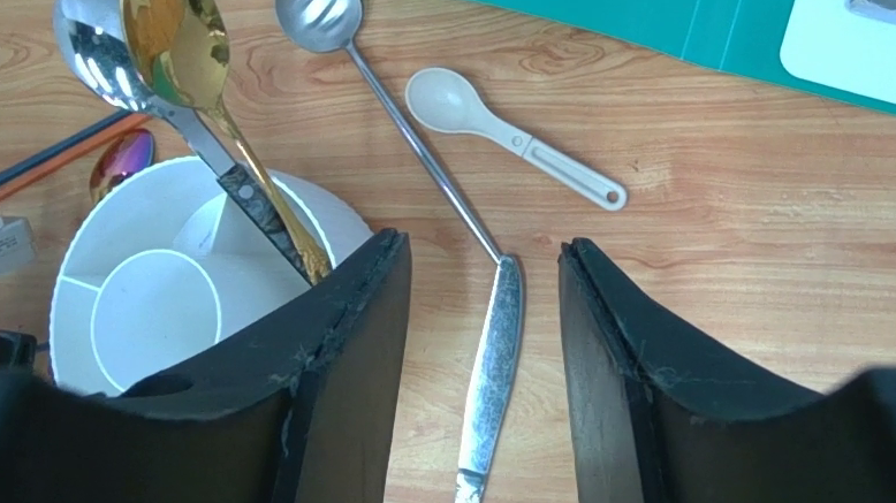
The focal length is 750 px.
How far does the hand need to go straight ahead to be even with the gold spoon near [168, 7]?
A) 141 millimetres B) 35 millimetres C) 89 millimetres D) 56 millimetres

A)

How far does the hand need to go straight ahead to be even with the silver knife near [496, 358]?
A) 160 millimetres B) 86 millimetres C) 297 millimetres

B)

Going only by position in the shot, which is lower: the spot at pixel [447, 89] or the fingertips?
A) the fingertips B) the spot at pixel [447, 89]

A)

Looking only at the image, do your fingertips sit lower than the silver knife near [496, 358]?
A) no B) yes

A)

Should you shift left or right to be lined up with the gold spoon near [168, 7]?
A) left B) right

A)

